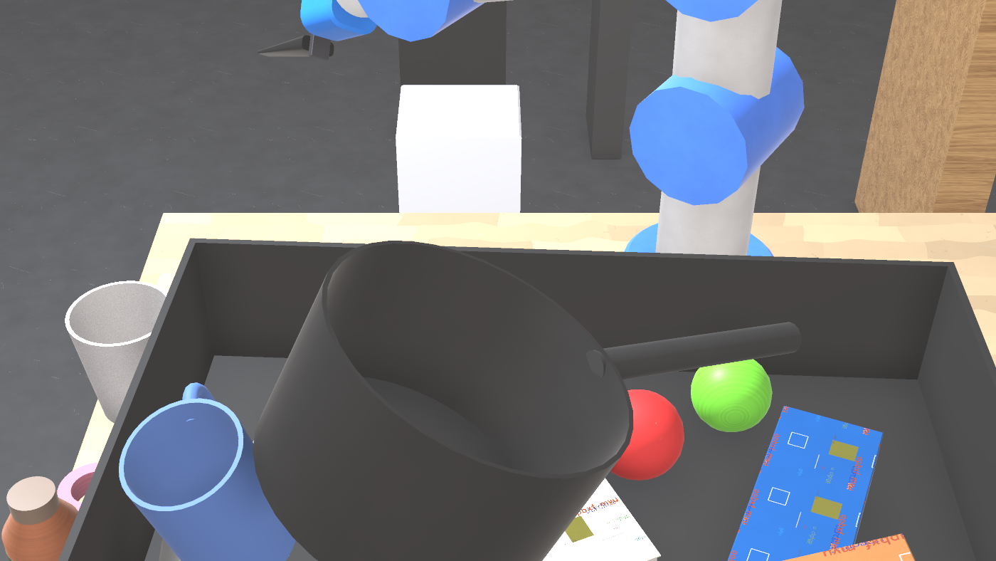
Q1. What is the depth separation between the mug near (191, 468) and point (709, 137), the farther of the two?
[a] 0.10 m
[b] 0.19 m
A1. [b] 0.19 m

Q2. If I'm looking through this camera, how far away is the cup near (113, 324)?
[a] 1.03 m
[b] 0.58 m
A2. [a] 1.03 m

Q3. Looking at this photo, what's the depth of point (807, 320)?
[a] 1.04 m
[b] 2.03 m
A3. [a] 1.04 m

Q4. Report the depth value at the bottle near (36, 521).
[a] 0.55 m
[b] 0.82 m
[c] 1.23 m
A4. [b] 0.82 m

Q5. What is the depth value of the pot near (464, 391)?
[a] 0.52 m
[b] 0.19 m
[c] 0.87 m
[d] 0.31 m
A5. [c] 0.87 m

Q6. Could you estimate how far point (565, 195) is from the camera?
[a] 1.33 m
[b] 2.67 m
A6. [b] 2.67 m

Q7. Give me the range from the camera to point (131, 283).
[a] 1.02 m
[b] 0.55 m
[c] 1.89 m
A7. [a] 1.02 m

Q8. Is point (792, 440) farther from the camera than point (321, 38)?
[a] No
[b] Yes
A8. [a] No

